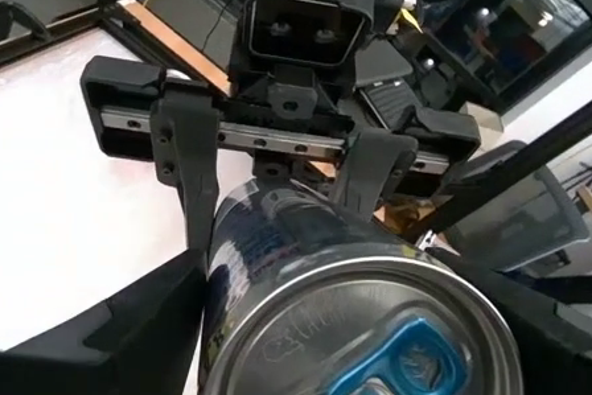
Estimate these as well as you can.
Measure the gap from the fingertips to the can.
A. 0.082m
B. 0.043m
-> B. 0.043m
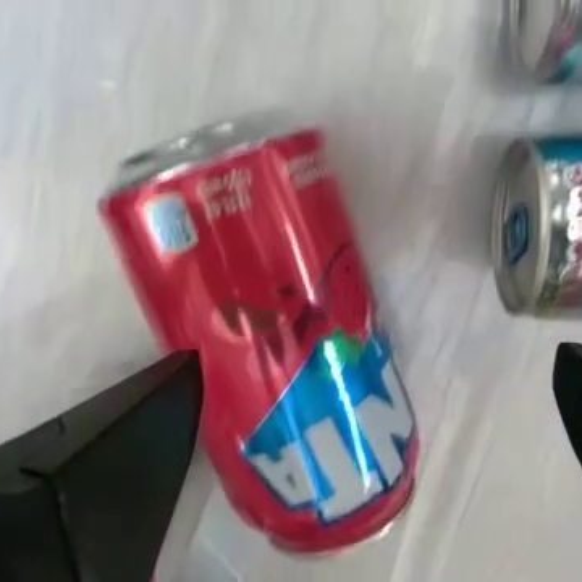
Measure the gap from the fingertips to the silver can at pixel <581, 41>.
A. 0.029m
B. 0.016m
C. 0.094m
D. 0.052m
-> C. 0.094m
